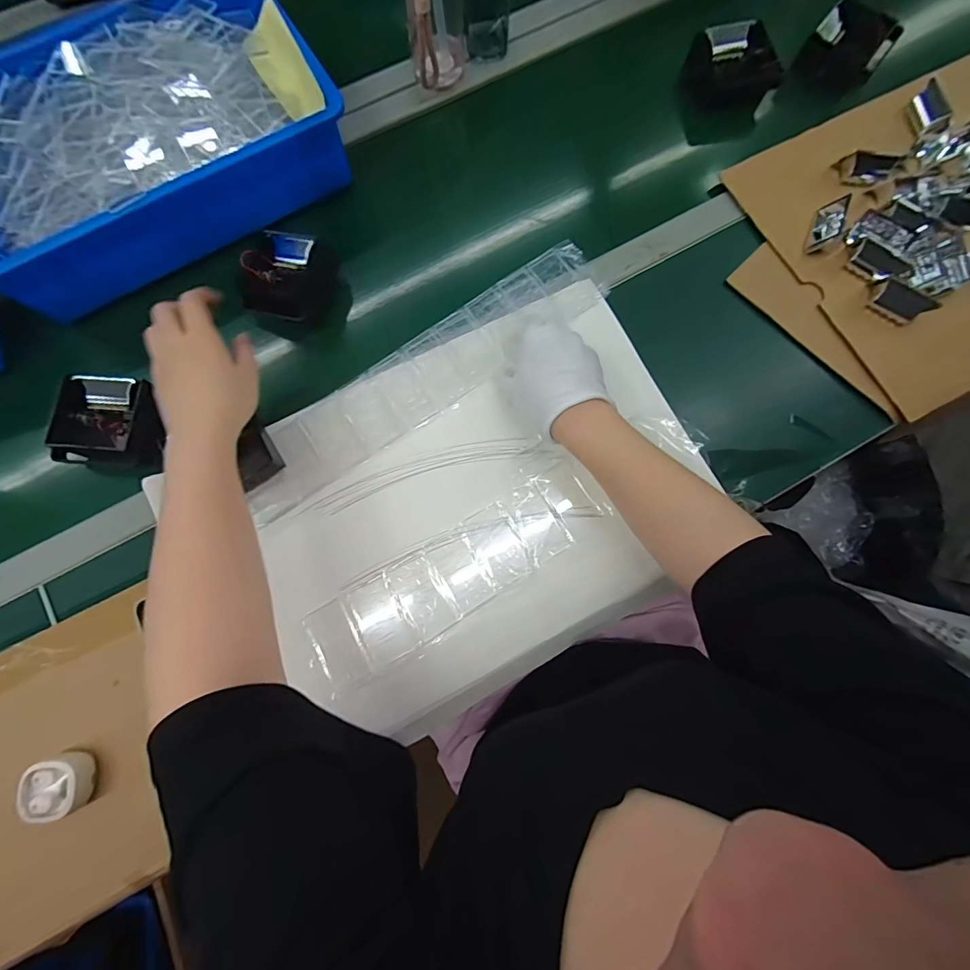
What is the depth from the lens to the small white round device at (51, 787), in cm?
37.8
